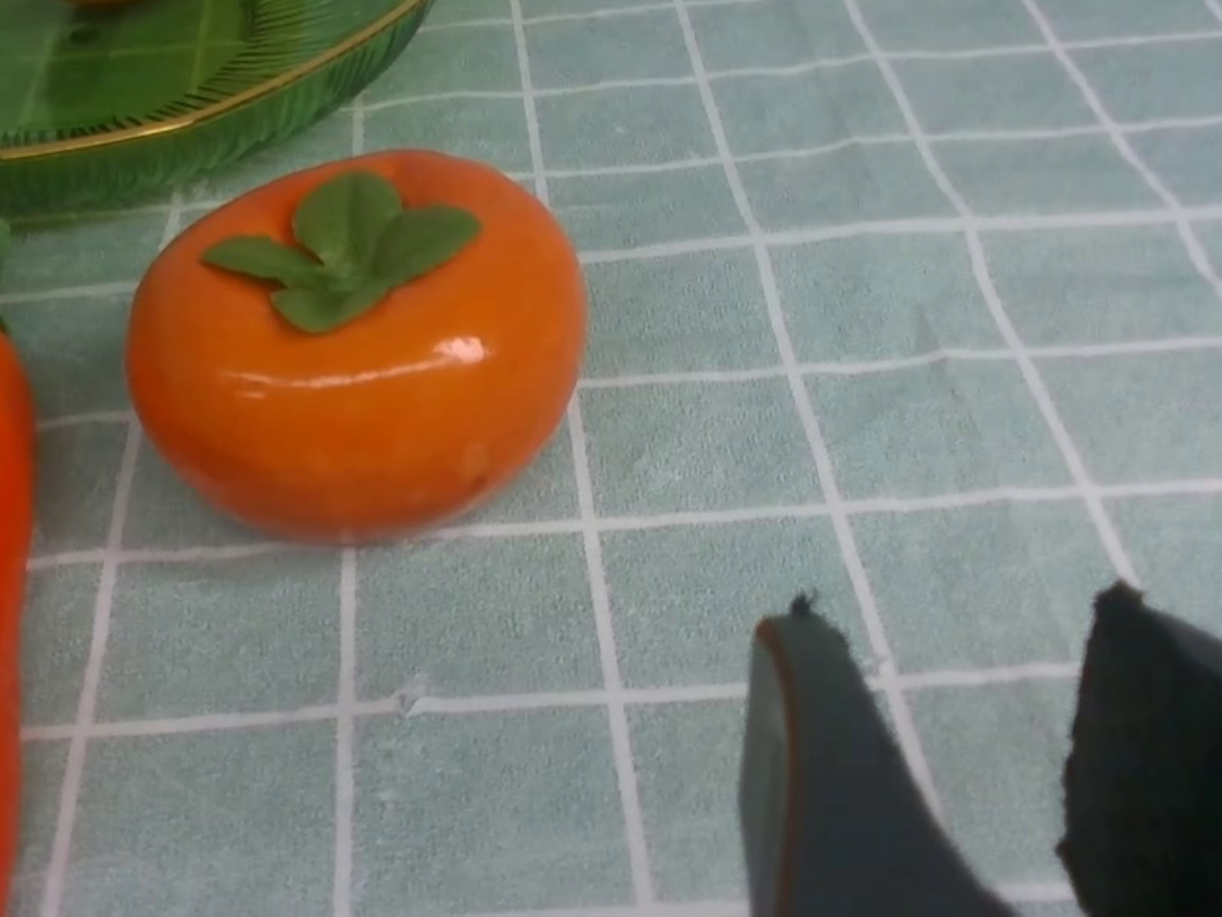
The physical width of the persimmon at x=361, y=312 comes out to 8.7 cm.
